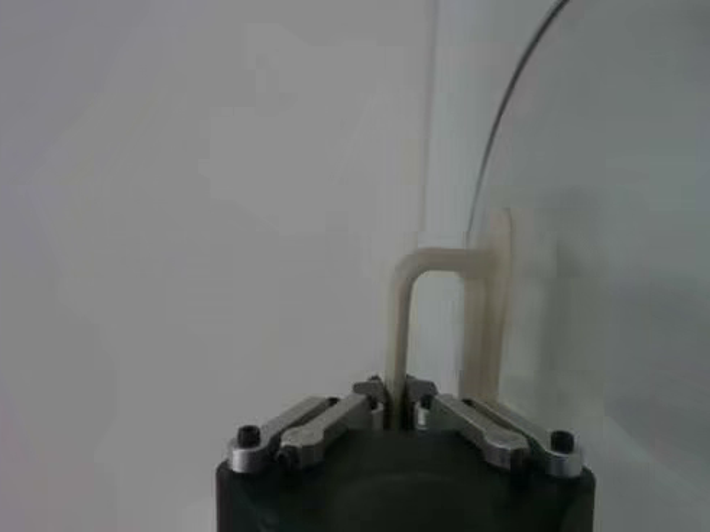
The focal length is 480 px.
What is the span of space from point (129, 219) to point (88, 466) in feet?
0.866

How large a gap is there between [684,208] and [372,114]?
0.332 meters

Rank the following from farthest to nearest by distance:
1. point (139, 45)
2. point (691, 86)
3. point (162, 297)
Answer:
point (162, 297)
point (139, 45)
point (691, 86)

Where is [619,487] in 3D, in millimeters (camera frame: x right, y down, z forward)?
(100, 83, 173)

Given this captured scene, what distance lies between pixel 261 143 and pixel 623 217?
339 mm

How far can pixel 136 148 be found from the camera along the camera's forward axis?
430mm

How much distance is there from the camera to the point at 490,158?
0.294m

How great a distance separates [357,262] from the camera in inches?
18.49

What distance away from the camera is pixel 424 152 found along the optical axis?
17.70 inches

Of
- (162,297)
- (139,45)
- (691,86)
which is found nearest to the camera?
(691,86)

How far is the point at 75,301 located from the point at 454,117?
1.255 feet

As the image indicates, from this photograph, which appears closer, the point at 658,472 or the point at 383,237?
the point at 658,472

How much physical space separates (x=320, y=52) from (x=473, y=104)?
168 millimetres

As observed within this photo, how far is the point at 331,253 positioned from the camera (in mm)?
466

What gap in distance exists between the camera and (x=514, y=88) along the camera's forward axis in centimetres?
26.1

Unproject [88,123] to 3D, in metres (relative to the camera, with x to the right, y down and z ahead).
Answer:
(-0.232, -0.124, 0.422)

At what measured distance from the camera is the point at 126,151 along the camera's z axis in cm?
43.0

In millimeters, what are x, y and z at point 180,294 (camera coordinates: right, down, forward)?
(-167, 27, 463)

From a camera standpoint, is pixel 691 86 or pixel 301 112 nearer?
pixel 691 86

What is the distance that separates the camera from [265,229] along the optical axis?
1.494ft

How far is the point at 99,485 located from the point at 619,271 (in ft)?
1.782

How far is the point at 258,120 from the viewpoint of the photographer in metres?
0.433

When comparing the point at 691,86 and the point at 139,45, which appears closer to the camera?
the point at 691,86
